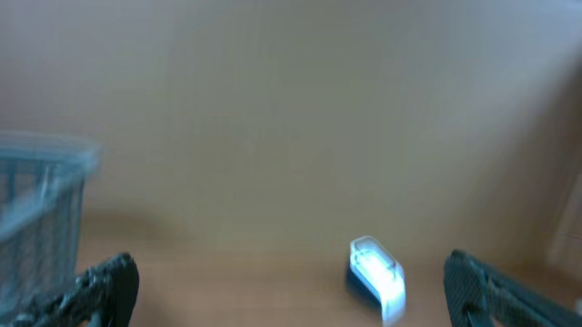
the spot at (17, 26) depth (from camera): 0.523 metres
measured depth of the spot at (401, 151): 0.730 metres
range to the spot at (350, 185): 0.739 metres
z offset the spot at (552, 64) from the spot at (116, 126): 0.112 metres
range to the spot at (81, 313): 0.067 metres
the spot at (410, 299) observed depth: 0.606 metres
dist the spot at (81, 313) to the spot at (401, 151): 0.739 metres
